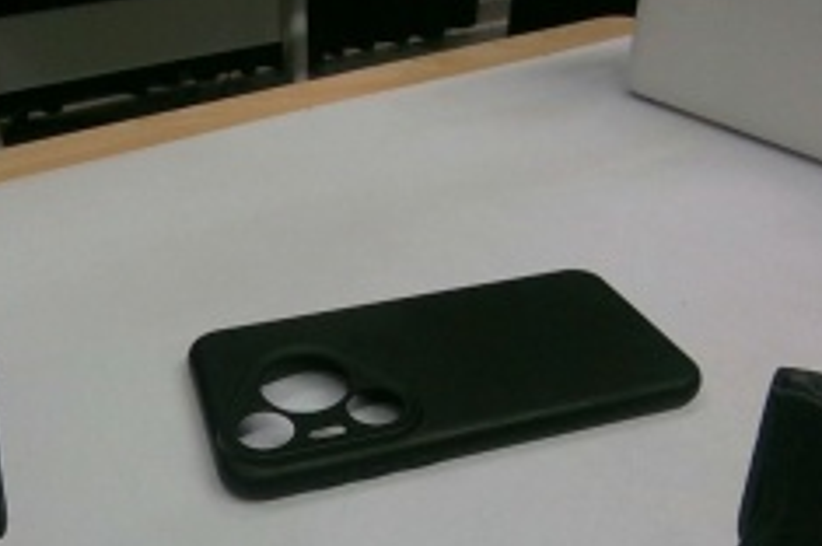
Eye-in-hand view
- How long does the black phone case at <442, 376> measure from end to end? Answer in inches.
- Best guess, 6.3 in.
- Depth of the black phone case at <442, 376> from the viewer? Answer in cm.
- 25.1 cm.
